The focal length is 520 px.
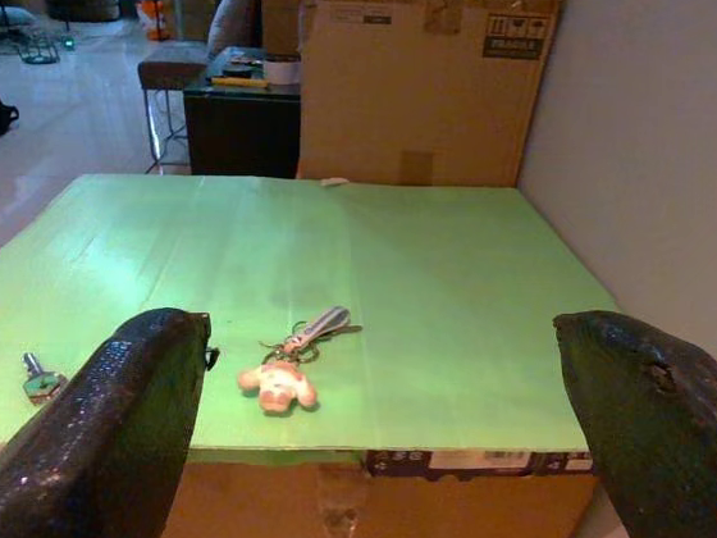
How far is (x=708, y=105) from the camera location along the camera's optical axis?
1.357ft

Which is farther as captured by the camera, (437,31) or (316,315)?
(437,31)

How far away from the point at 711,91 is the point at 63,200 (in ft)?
2.231

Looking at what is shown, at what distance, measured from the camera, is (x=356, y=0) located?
2.043 ft

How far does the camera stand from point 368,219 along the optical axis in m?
0.639

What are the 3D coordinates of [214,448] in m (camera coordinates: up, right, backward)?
(-0.116, -0.092, -0.327)

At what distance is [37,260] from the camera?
512 millimetres

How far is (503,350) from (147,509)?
1.304ft

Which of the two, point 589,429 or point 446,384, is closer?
point 589,429

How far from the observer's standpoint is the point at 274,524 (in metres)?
0.478

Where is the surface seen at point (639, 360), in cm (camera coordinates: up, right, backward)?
(-1.4, 4.2, -7.7)

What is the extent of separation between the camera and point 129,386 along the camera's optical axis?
67 millimetres

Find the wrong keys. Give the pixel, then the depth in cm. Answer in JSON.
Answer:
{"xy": [297, 359], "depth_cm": 39.8}

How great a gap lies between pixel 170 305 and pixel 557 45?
562 mm

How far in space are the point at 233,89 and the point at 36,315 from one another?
0.770 meters

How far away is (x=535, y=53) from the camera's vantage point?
66.8 centimetres

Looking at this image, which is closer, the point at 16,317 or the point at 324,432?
the point at 324,432

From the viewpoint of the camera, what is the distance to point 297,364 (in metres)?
0.397
